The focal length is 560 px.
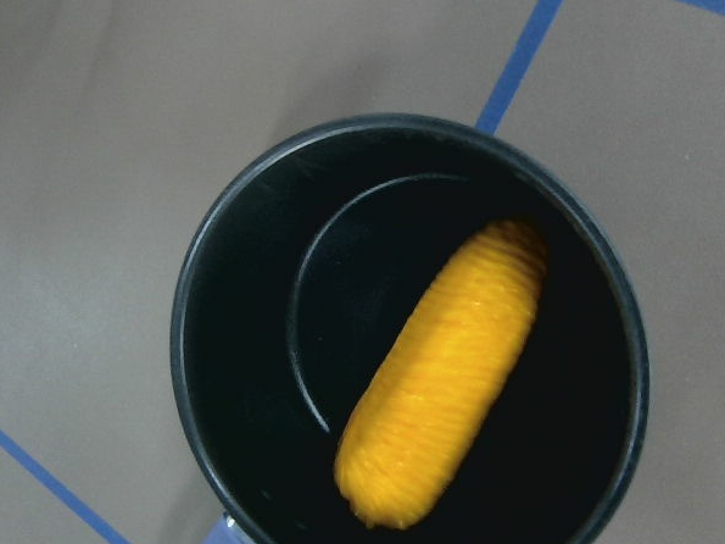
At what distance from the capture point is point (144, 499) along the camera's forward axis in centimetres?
34.4

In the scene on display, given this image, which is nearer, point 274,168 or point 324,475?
point 274,168

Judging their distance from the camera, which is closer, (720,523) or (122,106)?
(720,523)

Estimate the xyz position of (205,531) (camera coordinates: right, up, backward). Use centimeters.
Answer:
(-9.2, -15.1, -32.9)

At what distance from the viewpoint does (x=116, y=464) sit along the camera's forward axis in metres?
0.35

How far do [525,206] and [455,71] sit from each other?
0.254 feet

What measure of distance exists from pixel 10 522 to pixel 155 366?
17.5cm

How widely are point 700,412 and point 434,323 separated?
0.394ft

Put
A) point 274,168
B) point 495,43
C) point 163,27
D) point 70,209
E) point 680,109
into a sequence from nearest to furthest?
point 274,168 < point 680,109 < point 495,43 < point 163,27 < point 70,209

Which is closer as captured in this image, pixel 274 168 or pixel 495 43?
pixel 274 168

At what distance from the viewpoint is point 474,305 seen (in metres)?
0.22

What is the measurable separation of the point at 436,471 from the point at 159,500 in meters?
0.20

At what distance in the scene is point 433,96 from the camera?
0.886 feet

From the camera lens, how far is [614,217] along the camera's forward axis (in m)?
0.24

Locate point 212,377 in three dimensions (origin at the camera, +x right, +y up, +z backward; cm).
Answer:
(-6.5, -4.5, -24.2)

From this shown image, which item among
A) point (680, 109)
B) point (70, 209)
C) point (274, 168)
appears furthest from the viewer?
point (70, 209)

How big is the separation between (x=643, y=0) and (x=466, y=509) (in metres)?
0.23

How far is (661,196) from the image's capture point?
9.40 inches

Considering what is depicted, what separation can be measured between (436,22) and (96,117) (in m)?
0.21

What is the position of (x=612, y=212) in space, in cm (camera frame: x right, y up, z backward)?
(10.9, 2.6, -24.6)

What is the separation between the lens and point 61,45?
0.35 metres

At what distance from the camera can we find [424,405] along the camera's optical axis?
21.6 centimetres

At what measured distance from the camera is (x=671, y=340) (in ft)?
0.79
